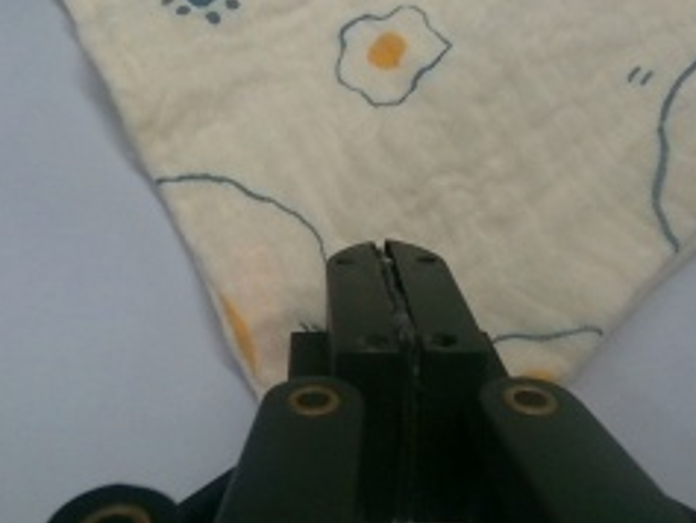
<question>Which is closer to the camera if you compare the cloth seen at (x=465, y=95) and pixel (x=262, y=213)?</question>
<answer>I'd say pixel (x=262, y=213).</answer>
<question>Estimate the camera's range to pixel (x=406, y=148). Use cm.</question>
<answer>Roughly 15.3 centimeters from the viewpoint.</answer>
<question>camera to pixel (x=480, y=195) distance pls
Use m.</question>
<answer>It's roughly 0.144 meters from the lens.</answer>
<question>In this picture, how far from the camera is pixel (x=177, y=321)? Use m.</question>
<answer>Maybe 0.118 meters.</answer>
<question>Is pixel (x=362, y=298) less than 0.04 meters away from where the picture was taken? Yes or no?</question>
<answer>no</answer>
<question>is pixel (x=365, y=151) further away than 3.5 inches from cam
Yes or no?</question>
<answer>yes</answer>
